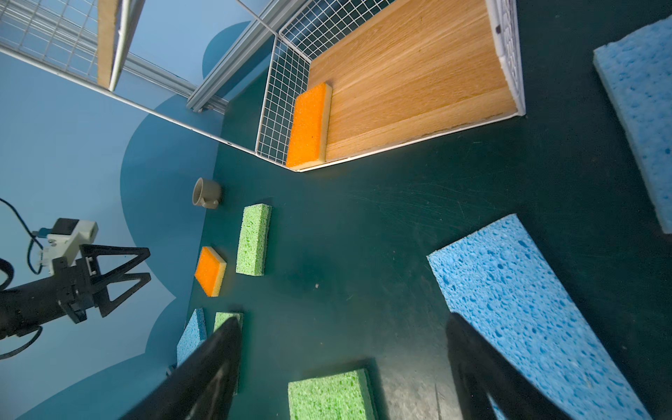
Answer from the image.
Prompt: how big is the orange sponge @ (306, 152) lengthwise
Response: Around 117 mm.

Prompt: Camera-wise, the green sponge @ (250, 260) or the orange sponge @ (306, 152), which is closer?
Response: The orange sponge.

Prompt: distance from camera to the wooden board @ (414, 75)?
Response: Around 264 mm.

